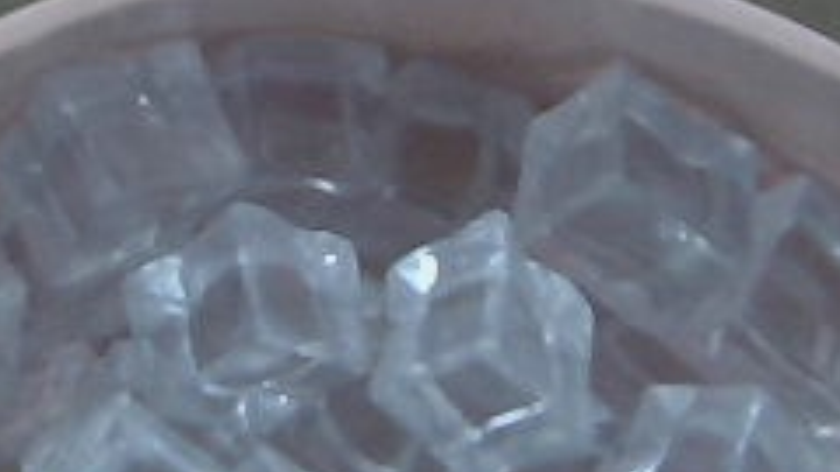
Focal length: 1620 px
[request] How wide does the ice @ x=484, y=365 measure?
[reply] 3.2 centimeters
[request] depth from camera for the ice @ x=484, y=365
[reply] 20.3 centimeters
